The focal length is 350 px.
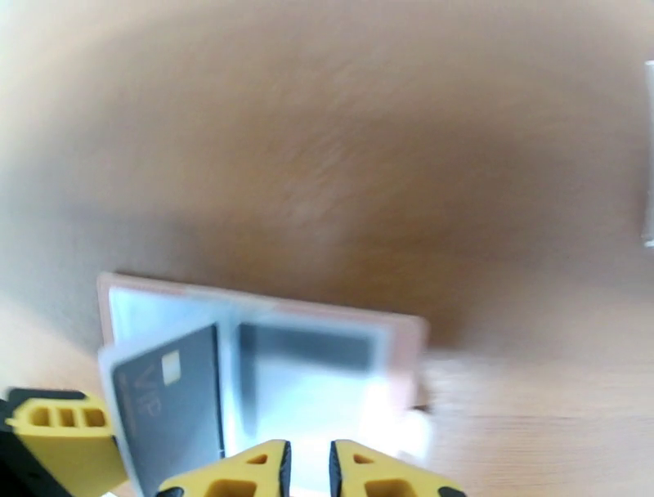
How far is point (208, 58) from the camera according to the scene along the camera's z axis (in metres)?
0.126

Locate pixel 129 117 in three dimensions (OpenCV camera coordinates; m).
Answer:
(-0.096, -0.077, 0.139)

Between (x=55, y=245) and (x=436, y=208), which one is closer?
(x=436, y=208)

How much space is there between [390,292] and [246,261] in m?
0.058

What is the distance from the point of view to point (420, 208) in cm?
12.1

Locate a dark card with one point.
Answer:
(163, 400)

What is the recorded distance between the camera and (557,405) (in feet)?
0.398

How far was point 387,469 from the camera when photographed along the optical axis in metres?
0.069

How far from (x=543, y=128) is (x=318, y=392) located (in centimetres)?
14.3

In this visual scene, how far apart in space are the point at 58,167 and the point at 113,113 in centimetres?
5.7

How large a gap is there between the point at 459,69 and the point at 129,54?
0.164 metres

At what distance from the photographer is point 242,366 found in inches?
5.58

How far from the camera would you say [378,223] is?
126 mm

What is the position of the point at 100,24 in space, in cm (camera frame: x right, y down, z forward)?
(-13.9, -15.6, 13.4)

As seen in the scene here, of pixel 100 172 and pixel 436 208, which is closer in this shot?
pixel 436 208

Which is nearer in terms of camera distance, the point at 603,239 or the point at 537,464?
the point at 603,239

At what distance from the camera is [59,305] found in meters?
0.172

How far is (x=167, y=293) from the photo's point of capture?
14.6 centimetres
